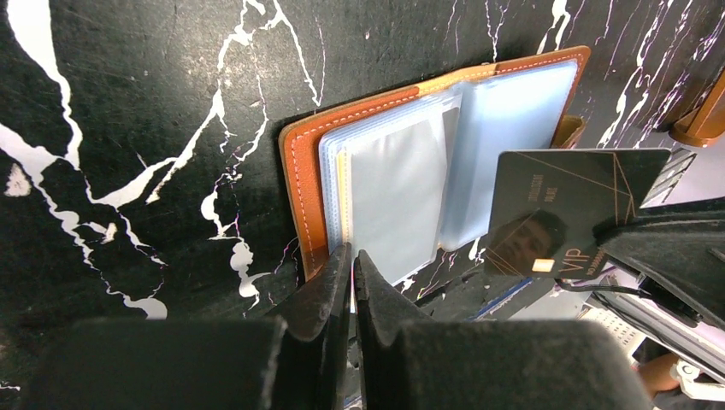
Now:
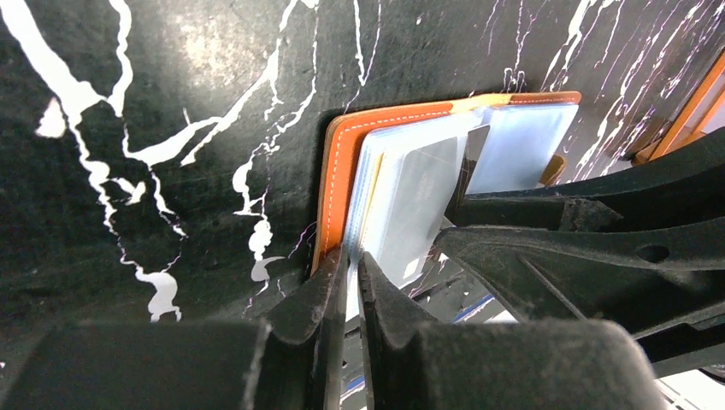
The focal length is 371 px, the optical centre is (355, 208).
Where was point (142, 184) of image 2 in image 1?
[112, 224]
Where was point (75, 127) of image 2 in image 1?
[39, 185]
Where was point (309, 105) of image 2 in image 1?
[265, 132]
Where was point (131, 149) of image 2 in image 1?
[95, 197]
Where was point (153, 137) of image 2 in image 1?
[114, 183]
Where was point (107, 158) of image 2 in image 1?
[74, 207]
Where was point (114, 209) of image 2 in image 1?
[91, 249]
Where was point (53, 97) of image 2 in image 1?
[14, 163]
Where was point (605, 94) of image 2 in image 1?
[617, 68]
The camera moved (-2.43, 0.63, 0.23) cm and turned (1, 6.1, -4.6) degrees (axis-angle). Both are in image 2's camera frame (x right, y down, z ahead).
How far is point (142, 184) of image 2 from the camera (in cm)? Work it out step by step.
In image 1: (112, 224)
Lens distortion: small
Corrected for the turn = (112, 224) rotated by (-1, -6.1, 4.6) degrees = (50, 209)
Shift in x = 50 - 142 = -92 px
Pixels from centre = 50 - 355 = -305 px
Depth = (focal length × move right - pixels from centre × move ahead) / shift = (371 × (-2.43) - (-305) × 0.23) / (-92) = (-901.53 - (-70.15)) / (-92) = -831.38 / (-92) = 9.0 cm
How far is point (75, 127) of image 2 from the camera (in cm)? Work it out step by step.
In image 1: (39, 185)
Lens distortion: small
Corrected for the turn = (39, 185) rotated by (-1, -6.1, 4.6) degrees = (-33, 160)
Shift in x = -33 - 75 = -108 px
Pixels from centre = -33 - 355 = -388 px
Depth = (focal length × move right - pixels from centre × move ahead) / shift = (371 × (-2.43) - (-388) × 0.23) / (-108) = (-901.53 - (-89.24)) / (-108) = -812.29 / (-108) = 7.5 cm
